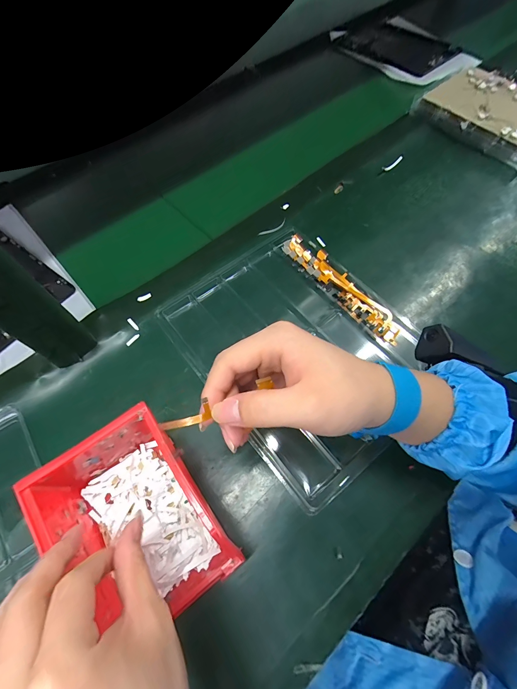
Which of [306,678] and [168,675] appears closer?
[168,675]

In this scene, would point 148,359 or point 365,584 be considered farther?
point 148,359

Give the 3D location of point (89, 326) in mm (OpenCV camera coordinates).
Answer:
(-195, -21, 356)

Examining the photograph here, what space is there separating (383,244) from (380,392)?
0.296 m

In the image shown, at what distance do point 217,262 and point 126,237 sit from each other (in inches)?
6.18

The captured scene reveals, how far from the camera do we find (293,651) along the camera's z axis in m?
0.234

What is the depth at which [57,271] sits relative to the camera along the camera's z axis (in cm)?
41.5

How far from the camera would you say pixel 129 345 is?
0.354m

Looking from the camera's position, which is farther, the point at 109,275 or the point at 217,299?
the point at 109,275

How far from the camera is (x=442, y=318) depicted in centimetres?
35.8

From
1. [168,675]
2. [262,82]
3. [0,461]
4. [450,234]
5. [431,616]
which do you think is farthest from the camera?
[262,82]

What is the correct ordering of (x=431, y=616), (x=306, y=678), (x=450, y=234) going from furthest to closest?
(x=450, y=234), (x=431, y=616), (x=306, y=678)

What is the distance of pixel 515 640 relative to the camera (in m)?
0.232

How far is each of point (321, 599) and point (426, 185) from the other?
1.830 feet

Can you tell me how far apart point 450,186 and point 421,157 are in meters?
0.073

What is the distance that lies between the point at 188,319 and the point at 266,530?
233 millimetres

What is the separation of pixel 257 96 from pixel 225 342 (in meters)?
0.822

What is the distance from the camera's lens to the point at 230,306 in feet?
1.212

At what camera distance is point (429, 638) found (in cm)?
32.4

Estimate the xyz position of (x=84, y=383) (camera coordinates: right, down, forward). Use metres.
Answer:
(-0.189, 0.042, 0.333)

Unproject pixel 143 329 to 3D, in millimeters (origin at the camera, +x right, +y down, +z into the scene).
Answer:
(-136, -18, 363)

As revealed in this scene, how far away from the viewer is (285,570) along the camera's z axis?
0.856 ft

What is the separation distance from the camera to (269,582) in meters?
0.259
